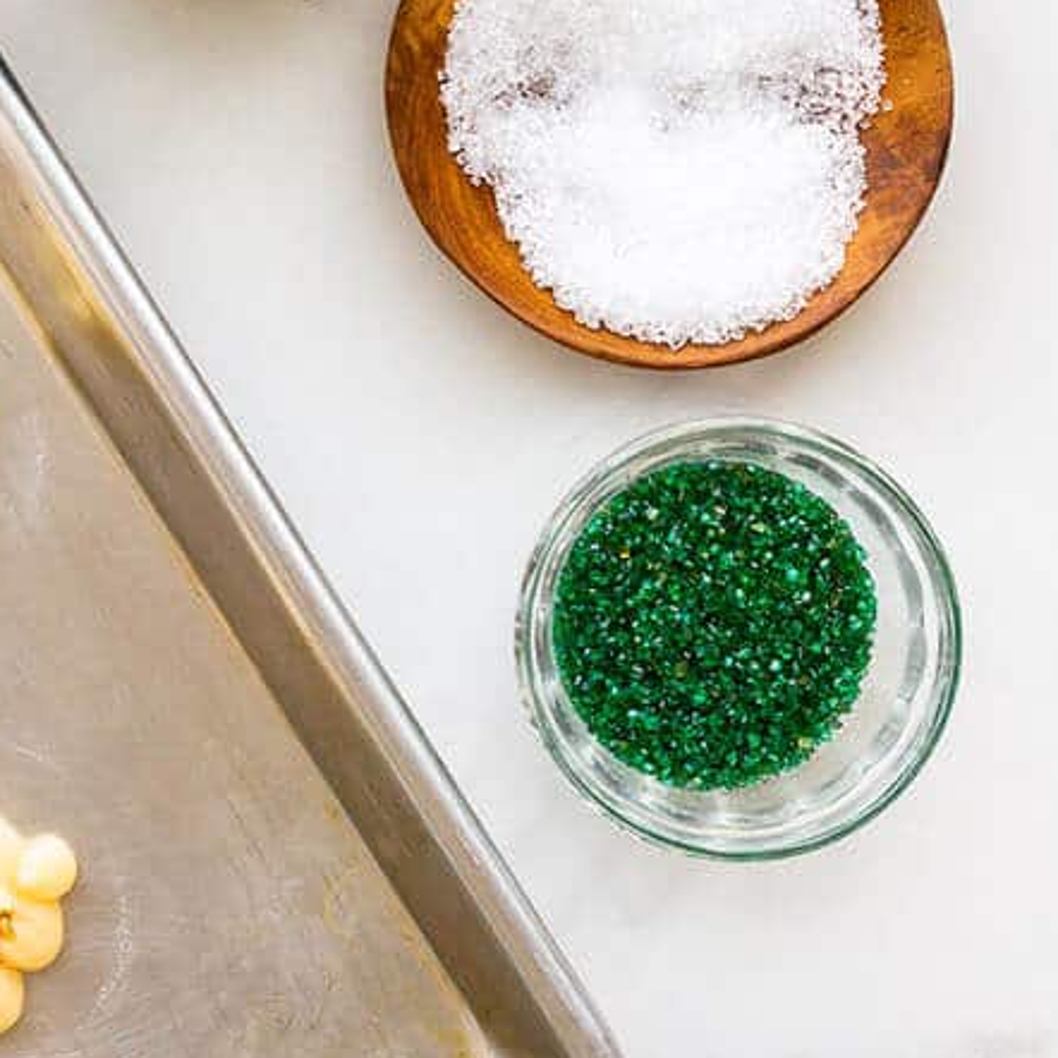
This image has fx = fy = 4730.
1. distance from camera to the glass jar? Report lengths in mm. A rough figure will do.
Close to 806 millimetres.
2. Any idea how far the glass jar at pixel (877, 704) is from point (1013, 556)? Report lengths in mm. A rough figure will do.
approx 38 millimetres
3. Please tell me the depth of point (1013, 556) as seen from the camera. Report lengths in mm. A rough figure will do.
I'd say 821 millimetres.
